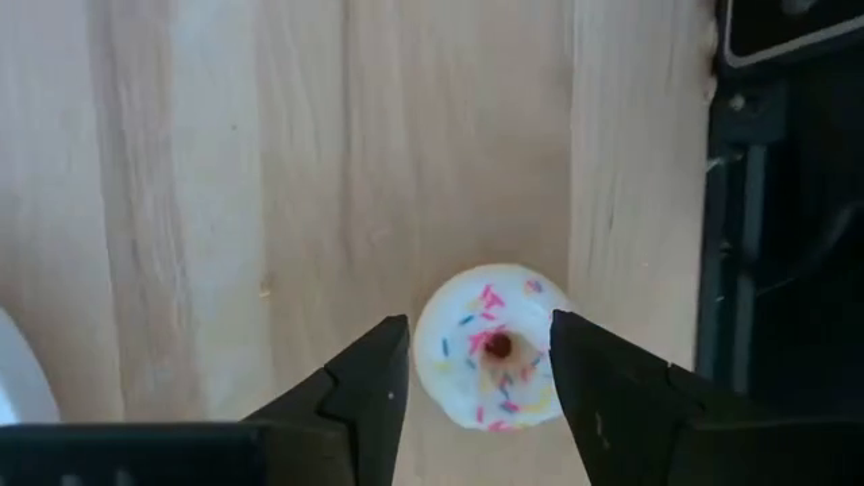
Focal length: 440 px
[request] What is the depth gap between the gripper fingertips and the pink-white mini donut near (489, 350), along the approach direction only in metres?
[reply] 0.014 m more.
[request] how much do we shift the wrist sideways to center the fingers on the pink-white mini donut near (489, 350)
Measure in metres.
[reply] Maybe 0.006 m to the right.
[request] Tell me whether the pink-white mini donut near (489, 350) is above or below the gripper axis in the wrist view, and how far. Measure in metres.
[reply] 0.017 m down in the wrist view.
